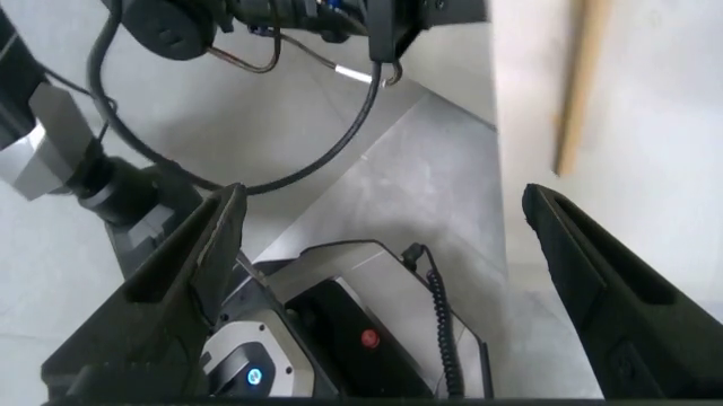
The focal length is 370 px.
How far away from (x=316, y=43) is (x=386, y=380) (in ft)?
2.08

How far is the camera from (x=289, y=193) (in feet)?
3.11

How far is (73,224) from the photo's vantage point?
58.7 centimetres

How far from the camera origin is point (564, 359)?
68.8 centimetres

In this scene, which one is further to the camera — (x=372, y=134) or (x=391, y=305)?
(x=372, y=134)

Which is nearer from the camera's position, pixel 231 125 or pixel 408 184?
pixel 231 125

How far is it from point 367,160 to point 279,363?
74.1 cm

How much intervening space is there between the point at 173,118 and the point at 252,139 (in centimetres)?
16.3

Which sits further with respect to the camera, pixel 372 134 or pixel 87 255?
pixel 372 134

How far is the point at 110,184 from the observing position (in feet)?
1.43

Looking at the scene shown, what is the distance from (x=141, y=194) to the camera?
0.47 metres

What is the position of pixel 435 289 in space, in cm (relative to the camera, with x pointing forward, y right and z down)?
(58.1, 11.7, 13.8)

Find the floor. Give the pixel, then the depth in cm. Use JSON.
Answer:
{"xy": [373, 169], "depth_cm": 104.9}

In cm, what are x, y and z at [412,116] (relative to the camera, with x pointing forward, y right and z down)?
(104.9, 14.7, -24.4)

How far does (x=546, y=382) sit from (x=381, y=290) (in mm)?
376

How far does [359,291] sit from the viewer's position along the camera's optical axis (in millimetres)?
628

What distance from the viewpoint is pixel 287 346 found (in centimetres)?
40.7

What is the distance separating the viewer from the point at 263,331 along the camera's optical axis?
41.7 centimetres
